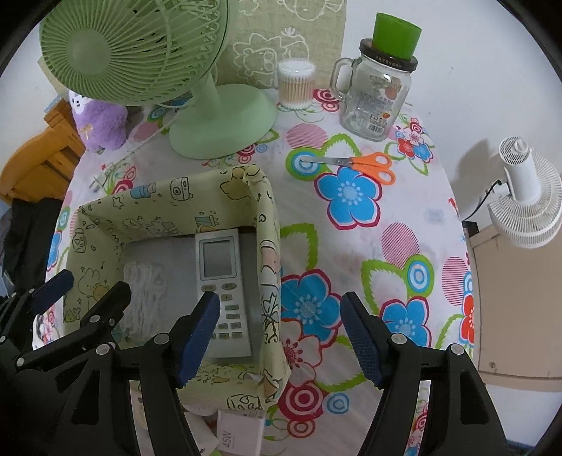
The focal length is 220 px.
The estimated depth of the surface at column 224, row 147 from the camera is 265 mm.
Straight-line distance, the surface at column 357, row 370 to the surface at column 281, row 92: 381 mm.
The surface at column 281, row 92 appears at a camera distance of 278 mm.
